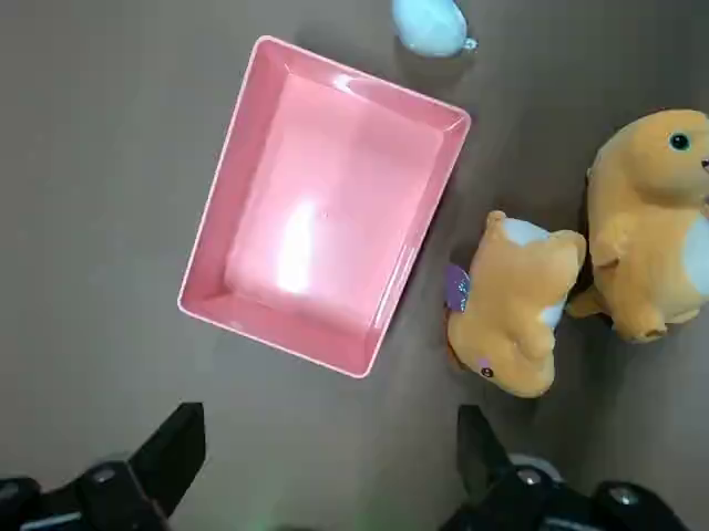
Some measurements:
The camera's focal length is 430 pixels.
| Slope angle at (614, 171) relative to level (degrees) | 74 |
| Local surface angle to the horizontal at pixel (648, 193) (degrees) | 37 |
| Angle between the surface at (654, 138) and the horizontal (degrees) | 37 |
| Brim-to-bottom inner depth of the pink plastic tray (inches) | 4 |
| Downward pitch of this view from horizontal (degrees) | 80 |
